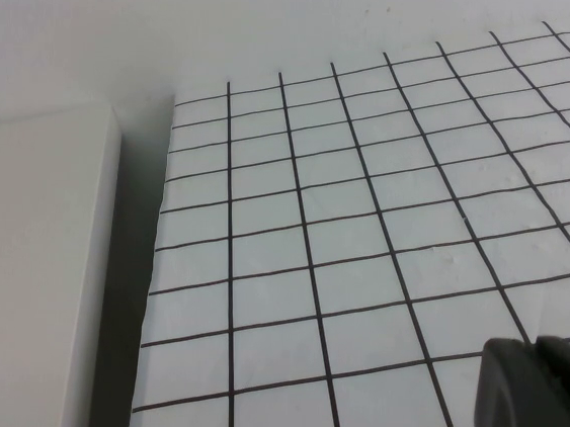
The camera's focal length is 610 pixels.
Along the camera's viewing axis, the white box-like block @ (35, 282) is 401 mm out.
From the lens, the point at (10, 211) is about 476 mm away.
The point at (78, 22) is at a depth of 550 mm.
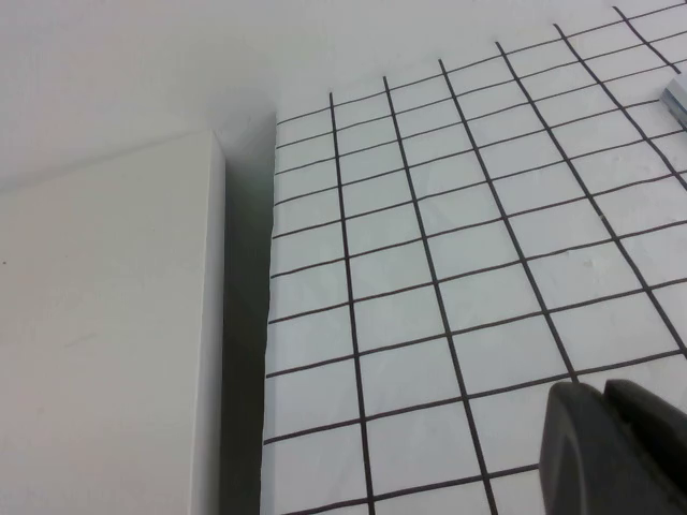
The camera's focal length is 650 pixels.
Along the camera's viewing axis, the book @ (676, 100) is 426 mm out.
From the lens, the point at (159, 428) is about 348 mm away.
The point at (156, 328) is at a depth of 412 mm.
